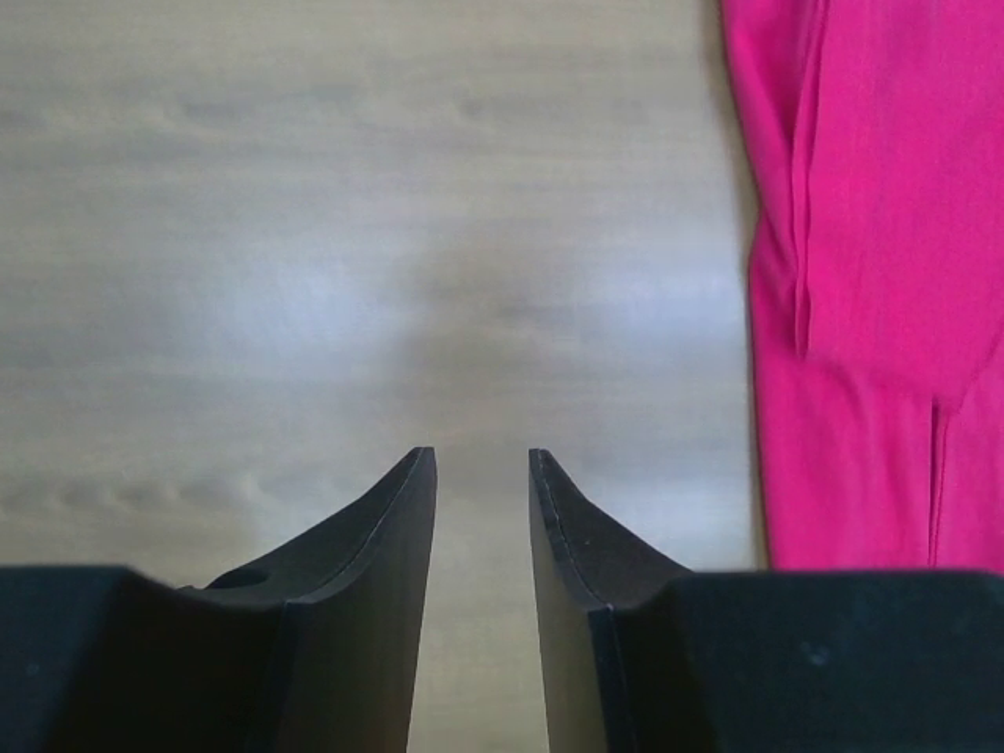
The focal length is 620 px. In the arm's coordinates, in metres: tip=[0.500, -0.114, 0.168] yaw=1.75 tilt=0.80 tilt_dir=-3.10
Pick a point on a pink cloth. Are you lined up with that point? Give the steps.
Pink cloth: at (869, 101)
Spot straight below the gripper: (452, 399)
Error right in the picture ≈ 0.191 m
Error up in the picture ≈ 0.136 m
Picture right, in the arm's axes = (cos(yaw), sin(yaw)) = (cos(1.75), sin(1.75)) = (-0.178, 0.984)
Picture up, in the arm's axes = (-sin(yaw), cos(yaw)) = (-0.984, -0.178)
Move = error right × picture right + error up × picture up = 0.191 × (-0.178, 0.984) + 0.136 × (-0.984, -0.178) = (-0.168, 0.164) m
New position = tip + move = (0.500, -0.114) + (-0.168, 0.164) = (0.332, 0.050) m
Distance to move = √((-0.168)² + 0.164²) = 0.235 m
Lined up (within 0.02 m)? 0.235 ≥ 0.02, so no
